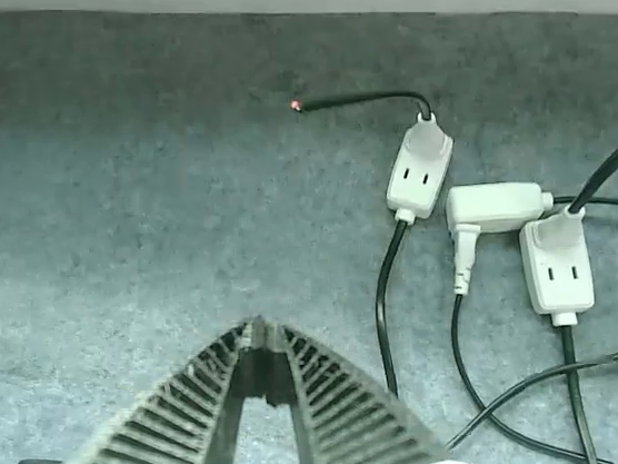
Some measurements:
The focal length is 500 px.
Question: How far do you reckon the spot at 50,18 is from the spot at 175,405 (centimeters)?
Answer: About 44.0 cm apart.

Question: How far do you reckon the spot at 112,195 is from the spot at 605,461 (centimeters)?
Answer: About 33.7 cm apart.

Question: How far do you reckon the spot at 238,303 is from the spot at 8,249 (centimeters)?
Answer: About 18.0 cm apart.

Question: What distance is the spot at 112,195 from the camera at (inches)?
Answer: It's 14.1 in away.

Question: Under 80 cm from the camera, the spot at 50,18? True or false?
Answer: true

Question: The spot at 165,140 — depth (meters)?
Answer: Depth: 0.363 m.

